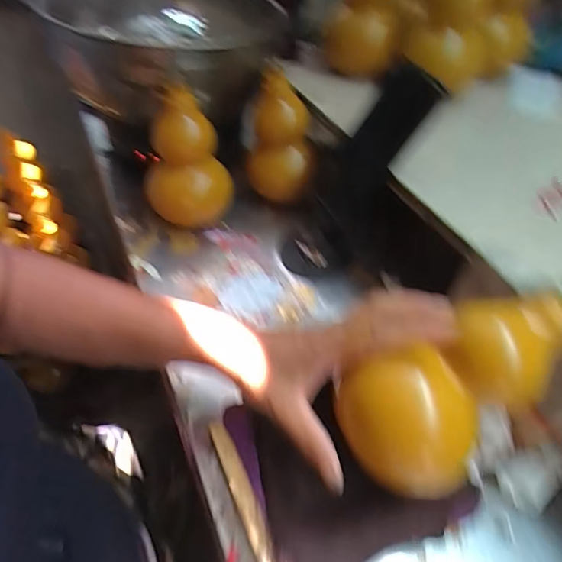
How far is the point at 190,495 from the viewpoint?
442 mm

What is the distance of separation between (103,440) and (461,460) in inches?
14.08

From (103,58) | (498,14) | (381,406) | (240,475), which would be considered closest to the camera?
(381,406)

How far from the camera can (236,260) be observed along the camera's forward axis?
515 millimetres

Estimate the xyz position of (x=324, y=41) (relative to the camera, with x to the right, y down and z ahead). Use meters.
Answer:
(0.064, -0.355, 0.642)

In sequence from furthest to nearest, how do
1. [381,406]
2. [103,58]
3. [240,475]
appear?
[103,58] > [240,475] > [381,406]

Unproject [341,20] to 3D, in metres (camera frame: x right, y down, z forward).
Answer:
(0.078, -0.335, 0.557)

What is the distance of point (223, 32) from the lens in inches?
25.49

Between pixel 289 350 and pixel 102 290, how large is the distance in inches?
6.40

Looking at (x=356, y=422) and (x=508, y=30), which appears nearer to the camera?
(x=356, y=422)

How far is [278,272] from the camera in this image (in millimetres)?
510

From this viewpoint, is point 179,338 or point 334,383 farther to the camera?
point 179,338

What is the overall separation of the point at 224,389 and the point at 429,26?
0.502 meters

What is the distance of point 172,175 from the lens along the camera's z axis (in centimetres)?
49.8

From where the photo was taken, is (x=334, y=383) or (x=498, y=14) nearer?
(x=334, y=383)

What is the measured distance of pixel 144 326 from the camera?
0.330m

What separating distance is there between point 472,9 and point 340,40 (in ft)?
0.577

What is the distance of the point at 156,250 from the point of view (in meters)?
0.515

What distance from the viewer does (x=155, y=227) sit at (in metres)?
0.547

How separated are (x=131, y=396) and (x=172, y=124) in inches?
20.48

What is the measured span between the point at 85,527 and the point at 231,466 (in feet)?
0.367

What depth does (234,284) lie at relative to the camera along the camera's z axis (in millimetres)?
495

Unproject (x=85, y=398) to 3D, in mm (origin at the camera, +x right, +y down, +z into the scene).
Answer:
(-357, 215, 788)
